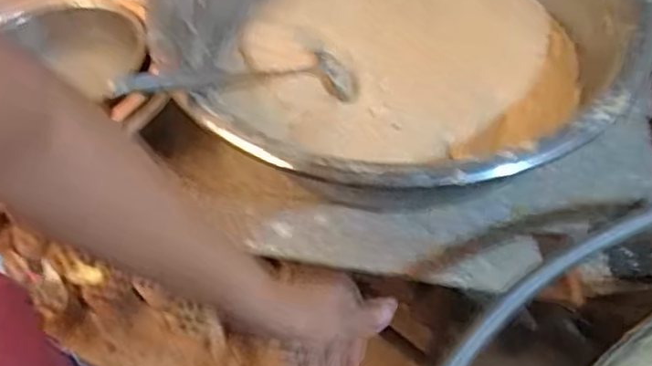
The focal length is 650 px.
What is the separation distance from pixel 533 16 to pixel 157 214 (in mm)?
701

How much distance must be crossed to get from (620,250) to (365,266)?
283 millimetres

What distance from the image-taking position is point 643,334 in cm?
46.5

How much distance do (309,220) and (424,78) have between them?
0.260m

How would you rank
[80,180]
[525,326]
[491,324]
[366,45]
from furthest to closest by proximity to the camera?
[525,326], [366,45], [491,324], [80,180]

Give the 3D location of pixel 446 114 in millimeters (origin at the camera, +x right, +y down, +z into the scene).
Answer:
(158, -89, 835)

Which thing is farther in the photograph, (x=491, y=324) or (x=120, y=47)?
(x=120, y=47)

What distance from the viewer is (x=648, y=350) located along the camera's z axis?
0.457 m

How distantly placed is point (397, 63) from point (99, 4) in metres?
0.422

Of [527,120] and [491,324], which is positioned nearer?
[491,324]

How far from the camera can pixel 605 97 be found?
0.635 m

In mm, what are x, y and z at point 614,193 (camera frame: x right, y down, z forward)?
(362, 14, 792)

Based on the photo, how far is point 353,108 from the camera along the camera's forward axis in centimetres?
84.6

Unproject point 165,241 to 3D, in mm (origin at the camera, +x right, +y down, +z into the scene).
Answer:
(-107, 39, 455)

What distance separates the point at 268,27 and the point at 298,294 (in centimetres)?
54.8

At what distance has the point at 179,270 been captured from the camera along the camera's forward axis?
0.470 metres

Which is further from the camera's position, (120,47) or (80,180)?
(120,47)

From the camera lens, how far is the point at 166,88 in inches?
25.63

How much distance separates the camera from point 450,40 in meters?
0.915

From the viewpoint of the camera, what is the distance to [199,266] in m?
0.466

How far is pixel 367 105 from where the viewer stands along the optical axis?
84.9cm

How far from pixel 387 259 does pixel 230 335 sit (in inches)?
28.07

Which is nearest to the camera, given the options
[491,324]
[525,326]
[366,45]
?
[491,324]
